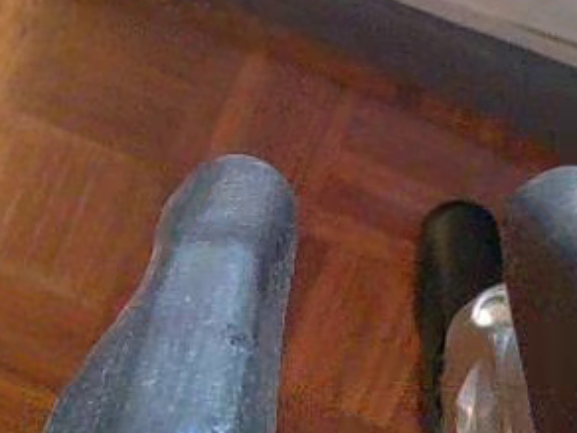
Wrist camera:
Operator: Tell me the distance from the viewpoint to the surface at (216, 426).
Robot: Its depth is about 6.0 cm.
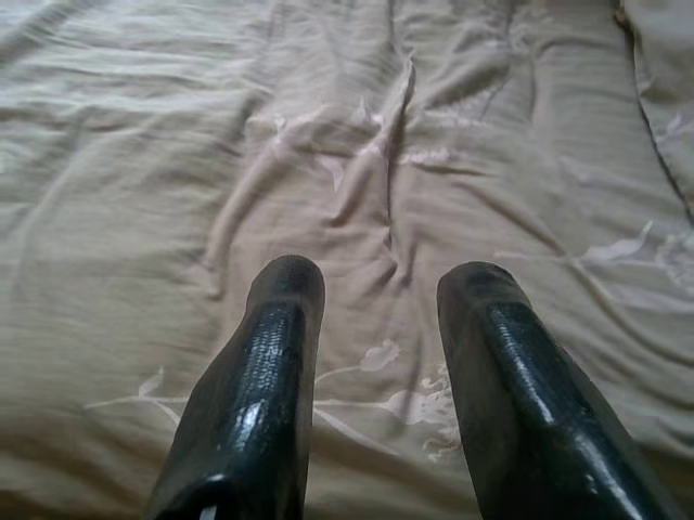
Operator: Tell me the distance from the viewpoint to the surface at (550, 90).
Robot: Its depth is about 45.9 cm.
